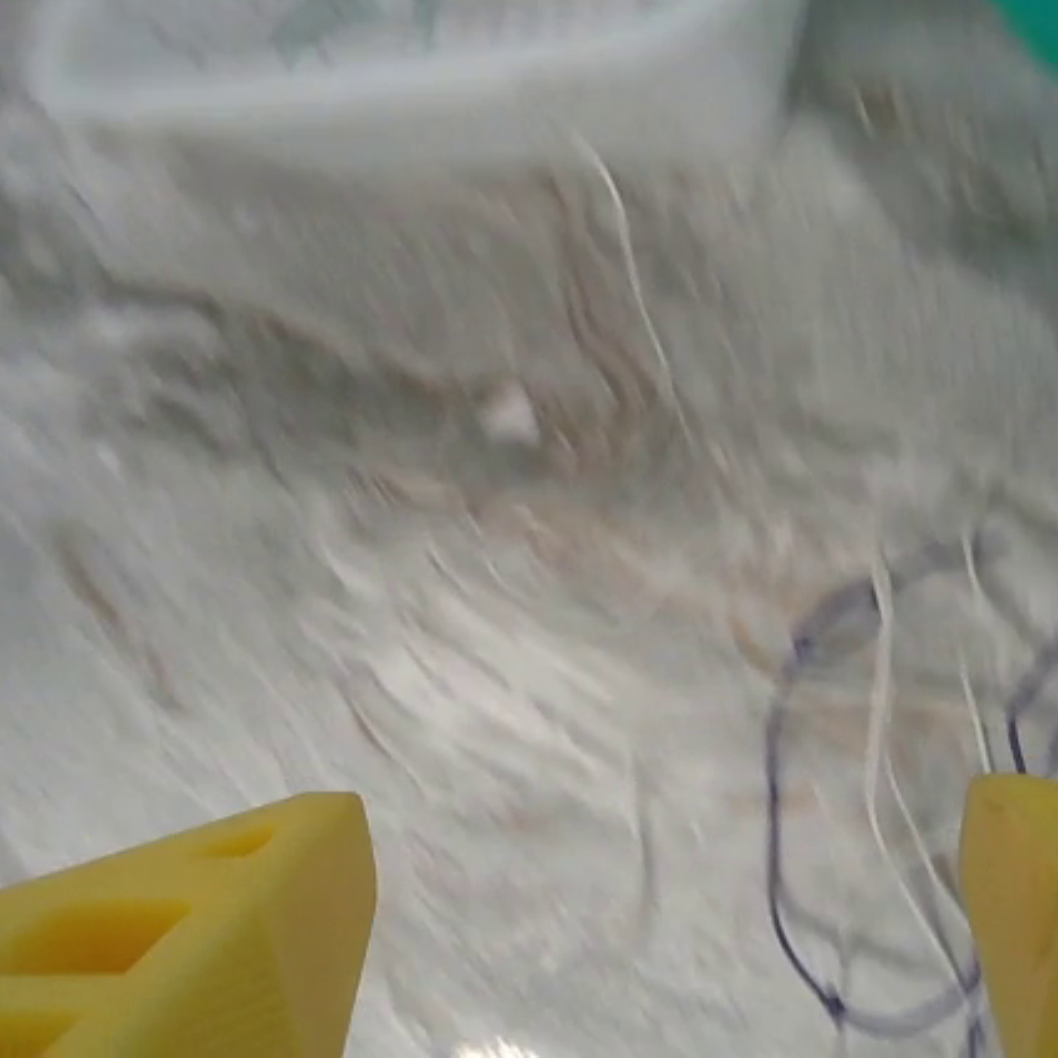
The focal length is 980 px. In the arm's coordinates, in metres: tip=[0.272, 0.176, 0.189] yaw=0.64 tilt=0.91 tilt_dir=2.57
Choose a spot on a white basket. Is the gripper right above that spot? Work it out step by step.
White basket: pixel (347, 18)
Going straight down, the gripper lands at: (954, 843)
Error right in the picture ≈ -0.192 m
Error up in the picture ≈ 0.318 m
Picture right, in the arm's axes = (cos(yaw), sin(yaw)) = (cos(0.64), sin(0.64)) = (0.802, 0.597)
Picture up, in the arm's axes = (-sin(yaw), cos(yaw)) = (-0.597, 0.802)
Move = error right × picture right + error up × picture up = -0.192 × (0.802, 0.597) + 0.318 × (-0.597, 0.802) = (-0.344, 0.140) m
Goal = tip + move = (0.272, 0.176) + (-0.344, 0.140) = (-0.072, 0.316) m
Distance to move = √((-0.344)² + 0.140²) = 0.371 m
Lined up (within 0.02 m)? 0.371 ≥ 0.02, so no
